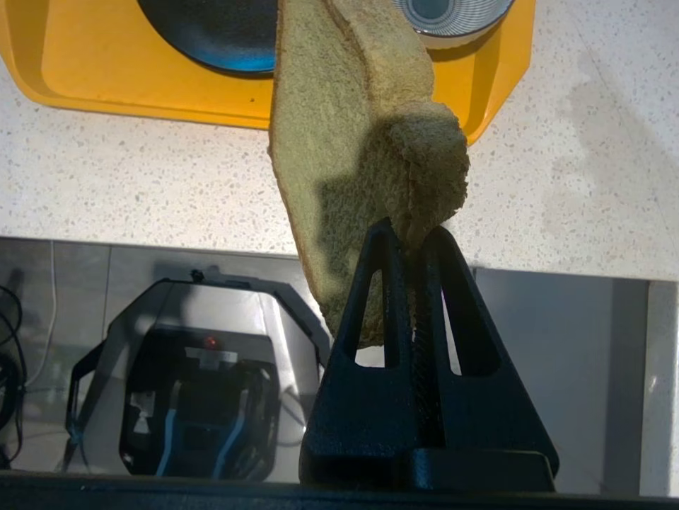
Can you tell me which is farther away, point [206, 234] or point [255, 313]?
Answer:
point [255, 313]
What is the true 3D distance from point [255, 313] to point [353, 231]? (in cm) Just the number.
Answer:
85.1
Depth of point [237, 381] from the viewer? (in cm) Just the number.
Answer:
96.4
